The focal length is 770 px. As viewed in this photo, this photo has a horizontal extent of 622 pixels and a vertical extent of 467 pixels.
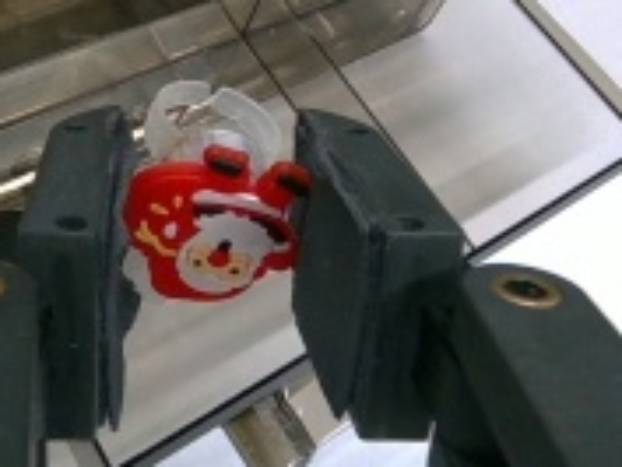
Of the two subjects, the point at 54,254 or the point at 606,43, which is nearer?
the point at 54,254

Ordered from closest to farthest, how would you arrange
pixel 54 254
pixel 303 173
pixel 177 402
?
pixel 54 254 → pixel 303 173 → pixel 177 402

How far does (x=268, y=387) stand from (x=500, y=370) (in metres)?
0.047

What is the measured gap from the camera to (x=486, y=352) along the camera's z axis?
7.1cm

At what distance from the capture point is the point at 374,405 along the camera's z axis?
8.7 cm

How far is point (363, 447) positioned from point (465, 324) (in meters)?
0.100

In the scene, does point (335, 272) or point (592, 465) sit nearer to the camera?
point (592, 465)

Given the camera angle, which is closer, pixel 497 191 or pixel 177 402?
pixel 177 402

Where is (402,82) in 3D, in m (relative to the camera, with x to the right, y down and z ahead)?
(0.025, -0.043, 0.223)

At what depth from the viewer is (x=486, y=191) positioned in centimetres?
21.3

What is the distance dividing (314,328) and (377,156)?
0.022m

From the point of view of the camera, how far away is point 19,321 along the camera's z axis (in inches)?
2.55

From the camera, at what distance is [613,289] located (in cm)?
21.1

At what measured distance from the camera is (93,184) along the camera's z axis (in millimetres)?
83

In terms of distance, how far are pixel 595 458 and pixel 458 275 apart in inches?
1.04

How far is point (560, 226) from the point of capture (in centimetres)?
21.6

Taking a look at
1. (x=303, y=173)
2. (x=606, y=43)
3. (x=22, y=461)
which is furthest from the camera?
(x=606, y=43)

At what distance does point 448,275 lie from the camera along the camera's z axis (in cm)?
8.3

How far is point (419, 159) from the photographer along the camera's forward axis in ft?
0.692

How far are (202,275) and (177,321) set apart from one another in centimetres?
7.5

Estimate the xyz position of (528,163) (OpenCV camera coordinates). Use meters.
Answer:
(0.058, -0.020, 0.223)

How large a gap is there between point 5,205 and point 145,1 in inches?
2.91

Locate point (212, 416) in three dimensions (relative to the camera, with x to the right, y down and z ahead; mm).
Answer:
(-13, 23, 100)
